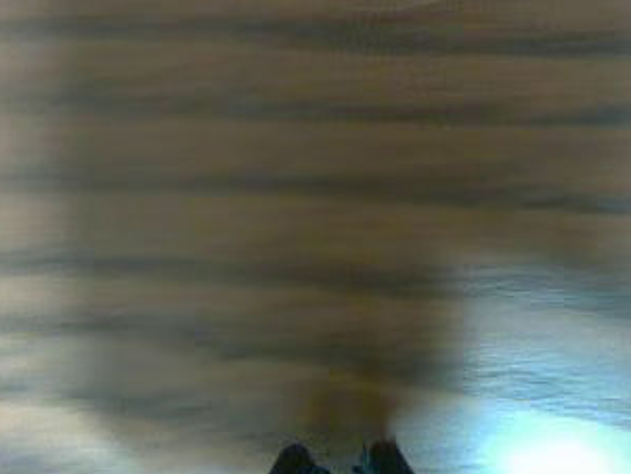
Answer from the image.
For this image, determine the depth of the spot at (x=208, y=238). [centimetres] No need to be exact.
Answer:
It's roughly 9 centimetres from the lens.
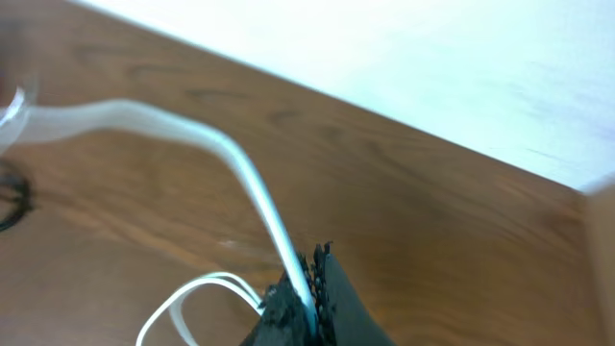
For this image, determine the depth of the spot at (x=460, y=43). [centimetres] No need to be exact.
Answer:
It's roughly 42 centimetres from the lens.
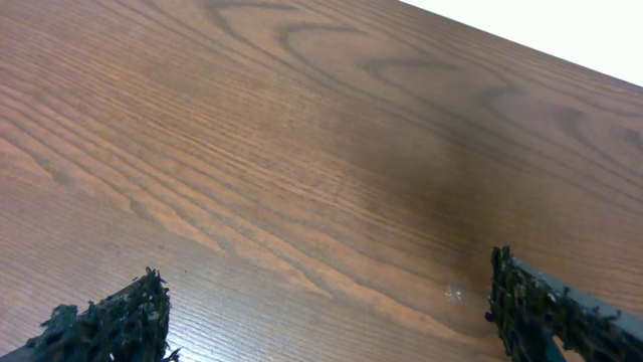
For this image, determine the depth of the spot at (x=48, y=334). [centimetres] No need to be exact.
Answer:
It's roughly 6 centimetres from the lens.
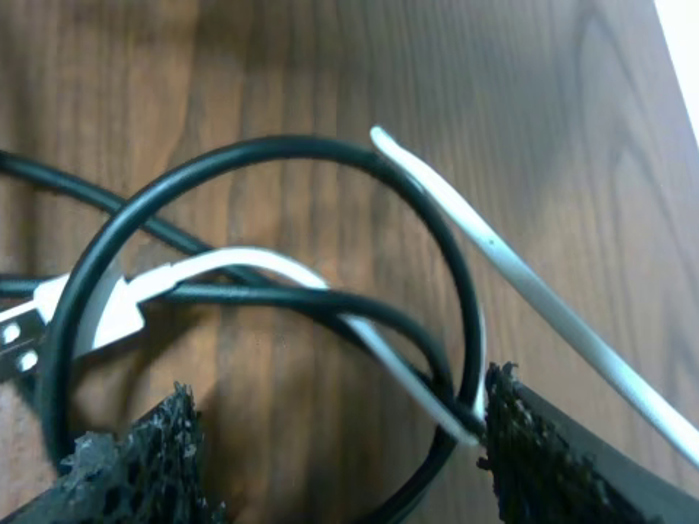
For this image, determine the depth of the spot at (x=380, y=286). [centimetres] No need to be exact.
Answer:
It's roughly 15 centimetres from the lens.
